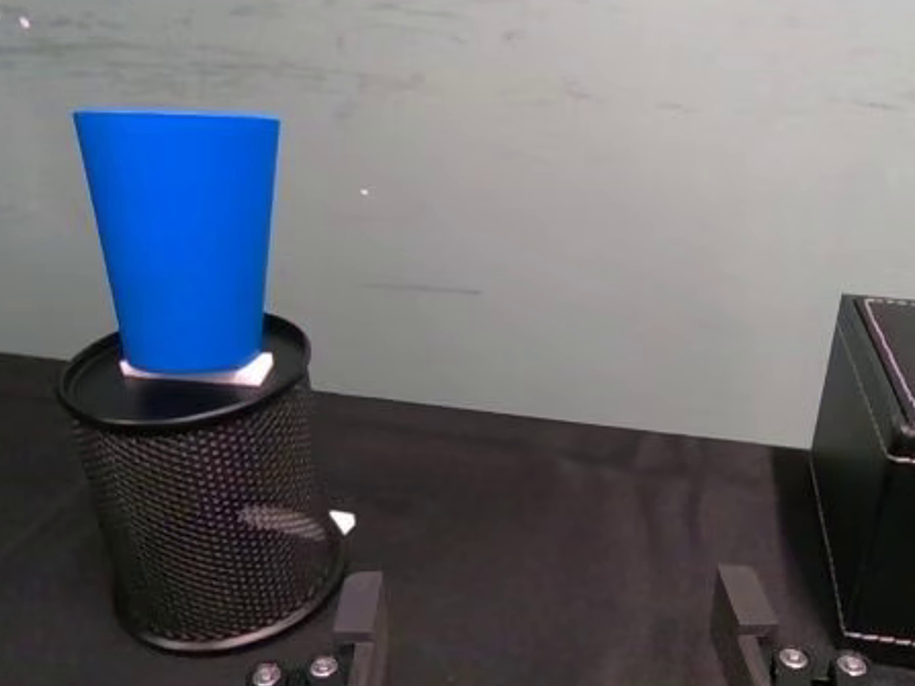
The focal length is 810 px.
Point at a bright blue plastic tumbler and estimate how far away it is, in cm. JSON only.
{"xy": [179, 179], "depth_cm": 23.3}
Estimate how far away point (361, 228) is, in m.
0.74
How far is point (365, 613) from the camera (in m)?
0.15
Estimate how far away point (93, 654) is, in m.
0.28
